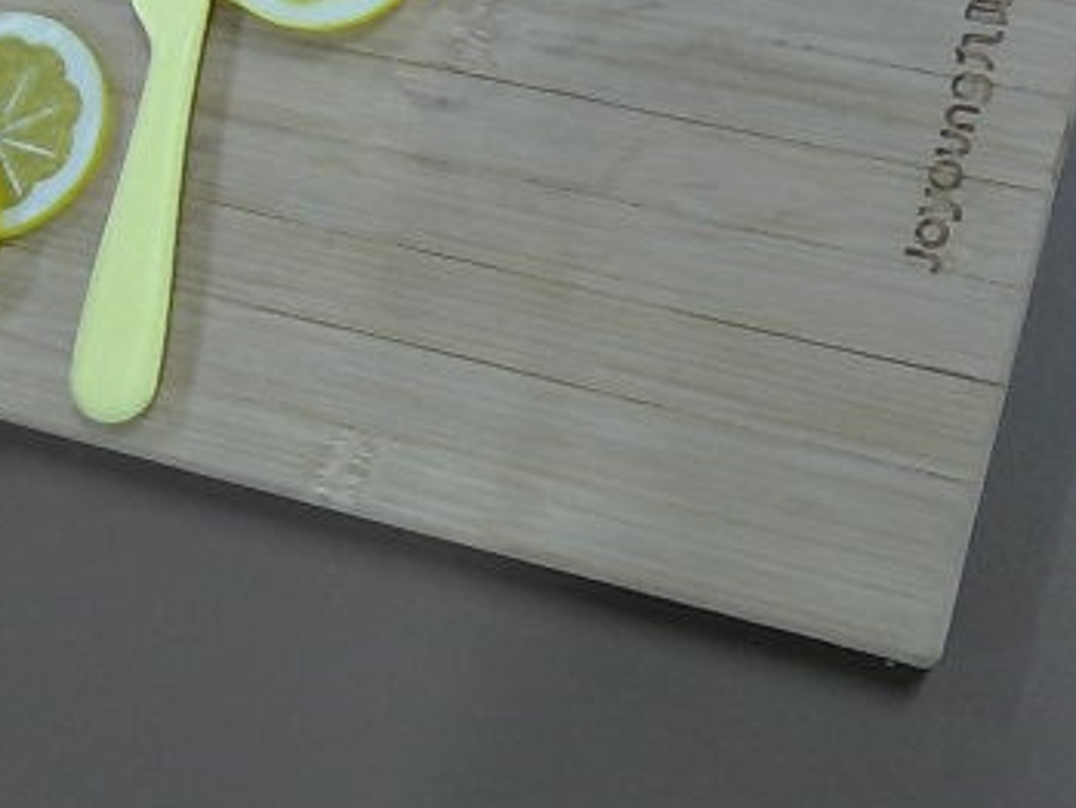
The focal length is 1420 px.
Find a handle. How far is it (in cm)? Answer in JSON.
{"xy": [121, 334], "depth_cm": 34.3}
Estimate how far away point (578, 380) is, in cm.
32.9
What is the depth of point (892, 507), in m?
0.313
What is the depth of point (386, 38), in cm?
35.0
